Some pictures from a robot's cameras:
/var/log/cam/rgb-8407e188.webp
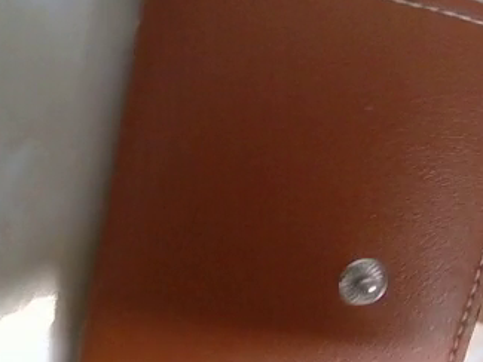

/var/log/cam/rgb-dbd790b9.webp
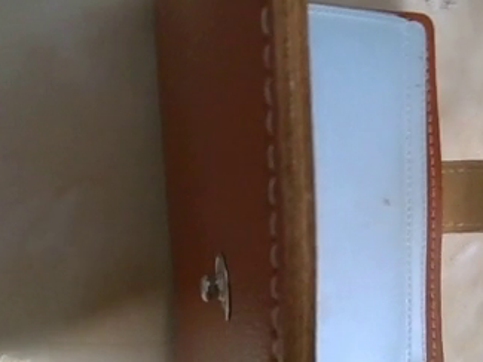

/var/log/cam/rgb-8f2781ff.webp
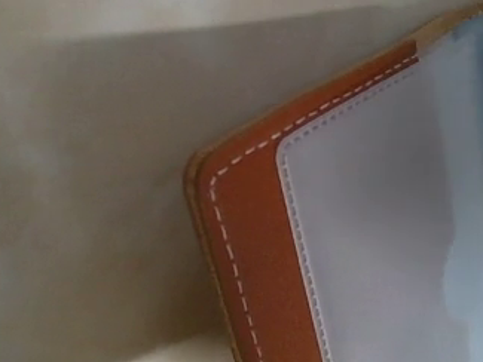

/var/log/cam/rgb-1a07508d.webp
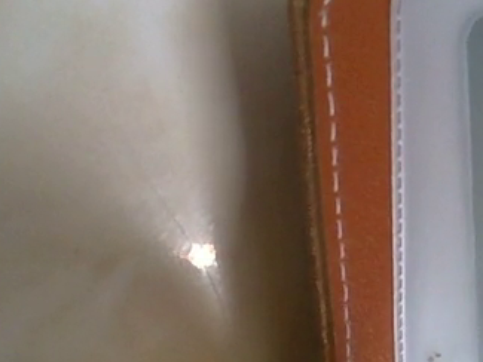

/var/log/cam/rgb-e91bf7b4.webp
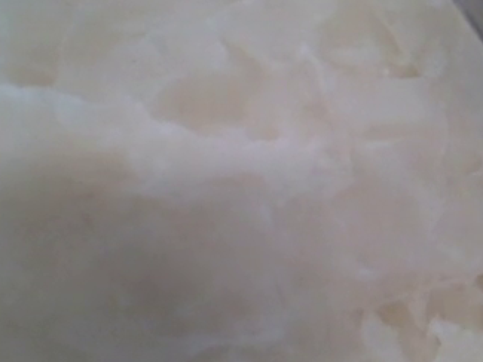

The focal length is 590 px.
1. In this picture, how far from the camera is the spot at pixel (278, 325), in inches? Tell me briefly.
Depth: 5.7 inches.
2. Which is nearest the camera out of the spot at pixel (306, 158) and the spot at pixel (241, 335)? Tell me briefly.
Going with the spot at pixel (241, 335).
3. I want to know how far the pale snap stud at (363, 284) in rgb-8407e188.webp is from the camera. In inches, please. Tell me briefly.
About 4.2 inches.
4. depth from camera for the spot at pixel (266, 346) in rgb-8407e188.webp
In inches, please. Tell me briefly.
About 4.2 inches from the camera.
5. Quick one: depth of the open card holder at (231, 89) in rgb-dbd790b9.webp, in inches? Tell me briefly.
Depth: 2.9 inches.
